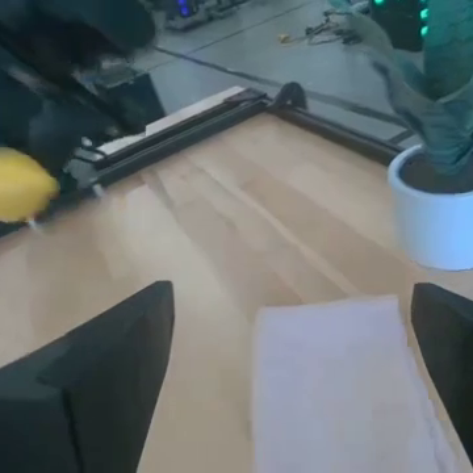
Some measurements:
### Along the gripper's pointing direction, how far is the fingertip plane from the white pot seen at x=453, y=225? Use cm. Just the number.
21.3

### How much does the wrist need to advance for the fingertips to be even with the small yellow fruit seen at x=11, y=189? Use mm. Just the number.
148

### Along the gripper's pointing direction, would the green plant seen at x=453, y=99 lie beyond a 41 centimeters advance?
no

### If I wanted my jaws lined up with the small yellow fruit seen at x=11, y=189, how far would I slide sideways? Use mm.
left 160

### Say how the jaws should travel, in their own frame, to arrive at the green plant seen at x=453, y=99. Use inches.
right 4.2; up 1.7; forward 7.2

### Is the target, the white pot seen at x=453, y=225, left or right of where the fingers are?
right

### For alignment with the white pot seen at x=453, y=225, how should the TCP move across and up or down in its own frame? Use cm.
right 13.4; down 5.1

